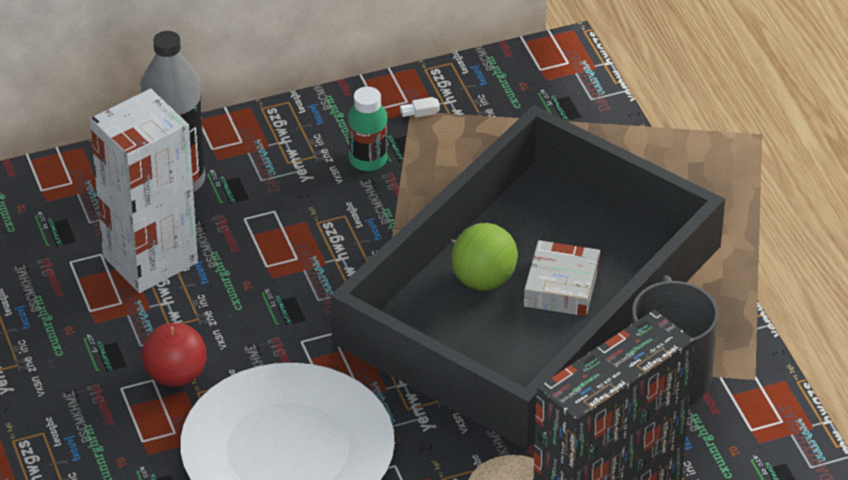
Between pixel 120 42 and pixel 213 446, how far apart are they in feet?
2.209

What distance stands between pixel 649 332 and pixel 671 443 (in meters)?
0.144

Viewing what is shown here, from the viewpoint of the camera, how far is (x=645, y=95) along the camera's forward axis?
16.310 ft

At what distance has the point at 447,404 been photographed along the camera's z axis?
343.5 centimetres

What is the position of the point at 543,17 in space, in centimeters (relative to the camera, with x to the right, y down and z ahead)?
(15.2, -28.3, 407.8)

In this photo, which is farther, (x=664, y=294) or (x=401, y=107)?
(x=401, y=107)

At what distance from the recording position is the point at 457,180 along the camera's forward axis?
3578 millimetres

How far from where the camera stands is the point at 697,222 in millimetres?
3532

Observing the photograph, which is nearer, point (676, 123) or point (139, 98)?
point (139, 98)

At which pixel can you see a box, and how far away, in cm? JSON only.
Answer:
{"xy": [144, 189], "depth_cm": 345.9}

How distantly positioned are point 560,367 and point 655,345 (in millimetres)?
211

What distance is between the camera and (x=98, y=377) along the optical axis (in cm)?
346.6

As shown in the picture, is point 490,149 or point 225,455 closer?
point 225,455

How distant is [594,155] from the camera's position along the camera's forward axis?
3632 mm

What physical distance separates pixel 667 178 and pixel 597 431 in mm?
507

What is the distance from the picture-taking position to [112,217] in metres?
3.522

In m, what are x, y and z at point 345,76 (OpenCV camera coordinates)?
(-0.099, -0.205, 4.026)

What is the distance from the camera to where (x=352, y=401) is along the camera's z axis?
11.240ft
